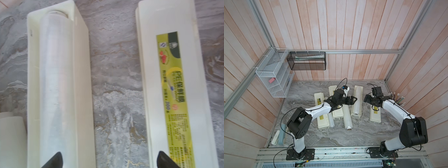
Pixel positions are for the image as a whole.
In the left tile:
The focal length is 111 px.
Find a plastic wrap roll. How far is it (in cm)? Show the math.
Location: (56, 83)
Endpoints: (40, 103), (74, 102)
Apparent size = √((74 - 40)² + (103 - 102)²) = 34 px
Physical size ≈ 5.3 cm
Depth = focal length × physical size / apparent size = 111 × 5.3 / 34 = 17.3 cm
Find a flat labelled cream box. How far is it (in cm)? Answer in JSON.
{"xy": [172, 83], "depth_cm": 17.0}
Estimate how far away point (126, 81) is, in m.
0.213
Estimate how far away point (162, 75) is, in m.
0.174
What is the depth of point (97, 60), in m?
0.230
